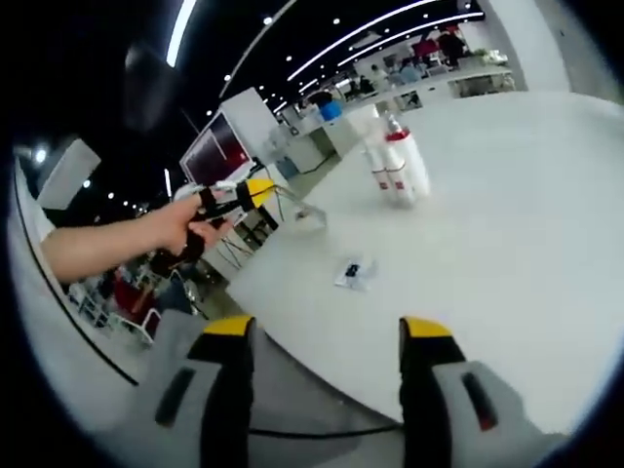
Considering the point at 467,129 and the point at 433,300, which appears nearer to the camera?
the point at 433,300

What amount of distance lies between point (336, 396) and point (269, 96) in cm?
548.3

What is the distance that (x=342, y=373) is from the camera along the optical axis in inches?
7.19

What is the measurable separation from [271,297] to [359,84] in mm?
5149

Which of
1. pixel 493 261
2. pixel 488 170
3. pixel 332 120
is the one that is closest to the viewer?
pixel 493 261

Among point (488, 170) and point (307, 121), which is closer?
point (488, 170)

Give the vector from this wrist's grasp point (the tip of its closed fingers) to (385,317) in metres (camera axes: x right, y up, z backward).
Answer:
(0.059, -0.049, -0.087)

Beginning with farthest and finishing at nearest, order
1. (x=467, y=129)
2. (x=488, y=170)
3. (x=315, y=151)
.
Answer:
(x=315, y=151) > (x=467, y=129) > (x=488, y=170)

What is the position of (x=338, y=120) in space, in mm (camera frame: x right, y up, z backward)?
(191, 1570, -2671)

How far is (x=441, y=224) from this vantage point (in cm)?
27.0

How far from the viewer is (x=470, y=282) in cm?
18.1

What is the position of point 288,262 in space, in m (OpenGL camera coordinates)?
(-0.080, -0.074, -0.424)

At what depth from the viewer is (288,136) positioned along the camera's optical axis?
3717 millimetres

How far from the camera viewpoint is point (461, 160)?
1.162 feet

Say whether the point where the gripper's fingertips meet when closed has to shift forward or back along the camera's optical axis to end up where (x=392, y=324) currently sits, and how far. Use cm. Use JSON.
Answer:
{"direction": "forward", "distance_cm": 7.5}

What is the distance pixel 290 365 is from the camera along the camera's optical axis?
22.5 cm

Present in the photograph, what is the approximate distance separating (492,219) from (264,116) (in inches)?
186.80

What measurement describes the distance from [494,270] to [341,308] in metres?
0.203

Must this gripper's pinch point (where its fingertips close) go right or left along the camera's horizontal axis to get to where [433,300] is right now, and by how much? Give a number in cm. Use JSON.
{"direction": "right", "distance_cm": 10.9}

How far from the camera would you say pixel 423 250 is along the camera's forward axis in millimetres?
257

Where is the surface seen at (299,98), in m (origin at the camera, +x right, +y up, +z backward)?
(-0.659, 3.287, -4.402)

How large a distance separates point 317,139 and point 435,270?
3.916m

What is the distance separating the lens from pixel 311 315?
278 mm

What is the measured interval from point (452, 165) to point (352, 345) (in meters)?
0.393

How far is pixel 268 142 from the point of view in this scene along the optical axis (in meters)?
4.046

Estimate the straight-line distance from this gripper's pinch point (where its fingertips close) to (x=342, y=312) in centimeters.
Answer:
13.9

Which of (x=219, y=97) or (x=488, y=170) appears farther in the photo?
(x=219, y=97)
